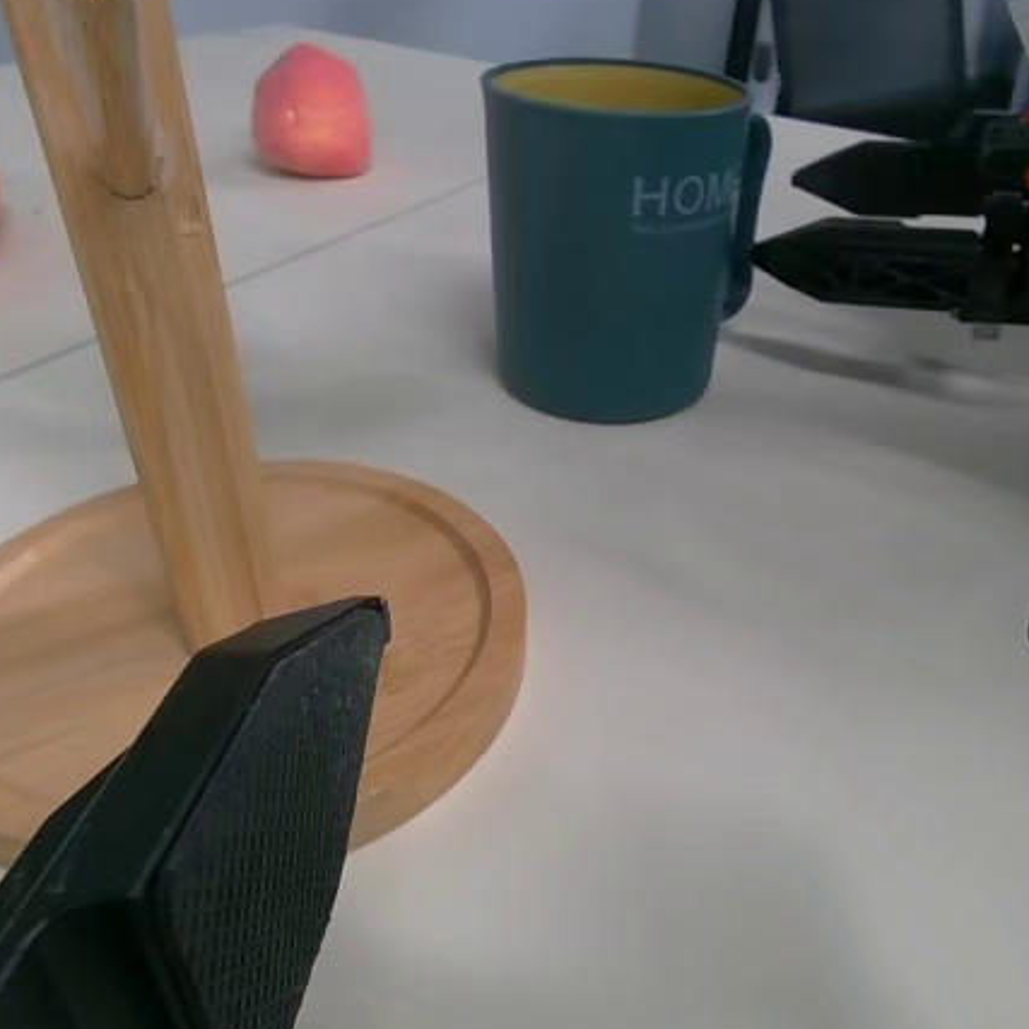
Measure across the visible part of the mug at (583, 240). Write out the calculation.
Real span ≈ 8.4 cm
Edge pixels: (492, 240), (750, 240)
Span in pixels = 750 - 492 = 258 px
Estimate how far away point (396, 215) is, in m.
0.473
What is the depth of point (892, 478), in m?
0.311
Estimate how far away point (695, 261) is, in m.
0.290
